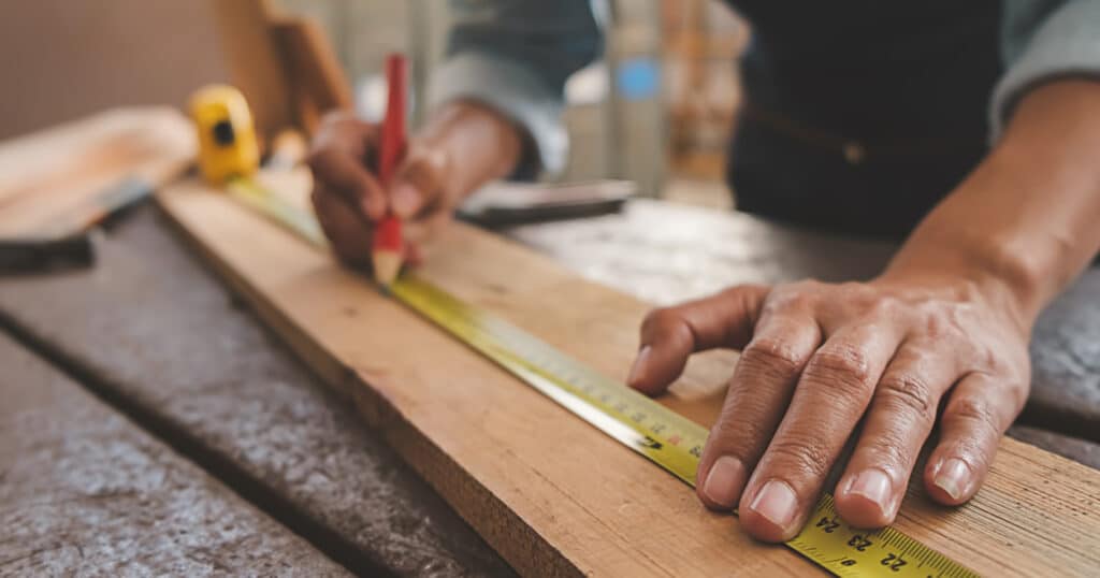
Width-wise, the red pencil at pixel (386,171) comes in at 0.9 centimeters.
